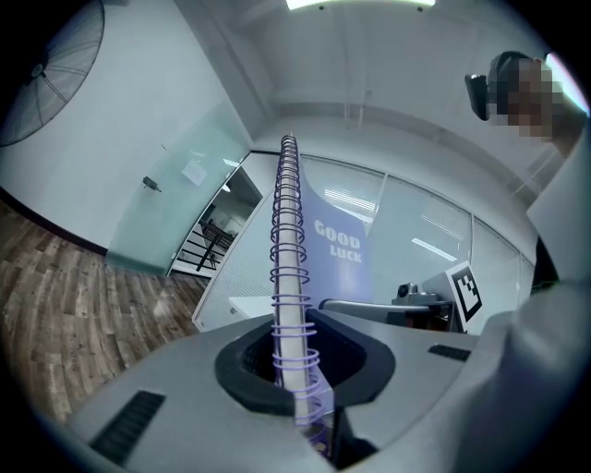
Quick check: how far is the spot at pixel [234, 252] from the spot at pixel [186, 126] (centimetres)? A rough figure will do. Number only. 154
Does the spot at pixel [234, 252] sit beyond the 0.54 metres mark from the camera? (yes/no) yes
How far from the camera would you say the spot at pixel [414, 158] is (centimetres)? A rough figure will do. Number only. 122
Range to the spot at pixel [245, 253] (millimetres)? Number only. 1275
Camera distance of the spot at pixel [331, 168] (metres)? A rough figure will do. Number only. 1.45
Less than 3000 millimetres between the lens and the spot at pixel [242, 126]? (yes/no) yes
